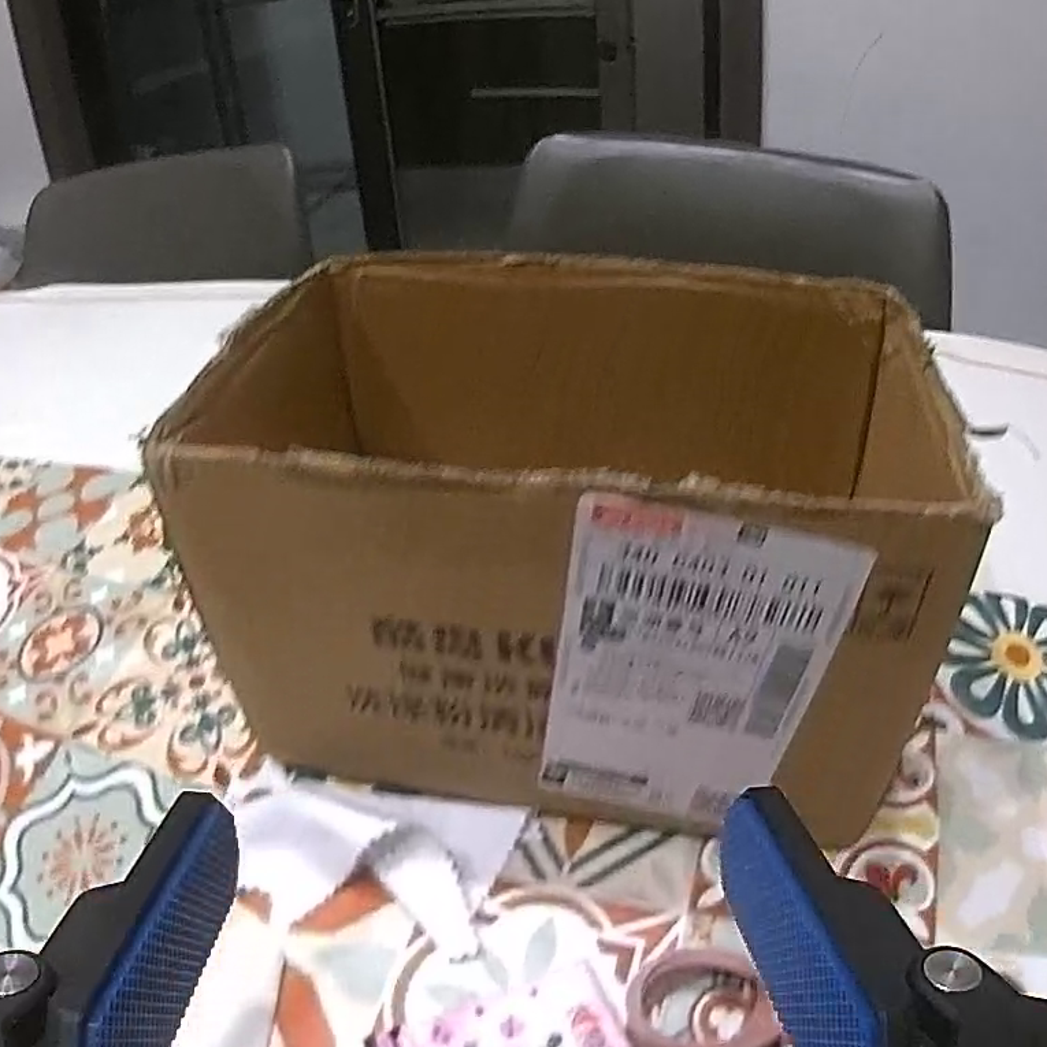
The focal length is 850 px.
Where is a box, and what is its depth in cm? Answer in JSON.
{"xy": [528, 531], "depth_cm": 21.2}
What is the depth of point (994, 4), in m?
0.900
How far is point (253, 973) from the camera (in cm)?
26.5
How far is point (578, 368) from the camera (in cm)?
33.7
